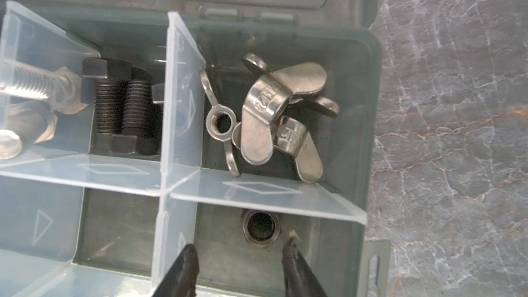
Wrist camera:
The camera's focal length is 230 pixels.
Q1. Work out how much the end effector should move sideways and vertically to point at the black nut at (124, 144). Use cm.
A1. left by 5.8 and up by 2.7

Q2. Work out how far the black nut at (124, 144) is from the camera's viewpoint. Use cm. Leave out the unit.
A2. 11.8

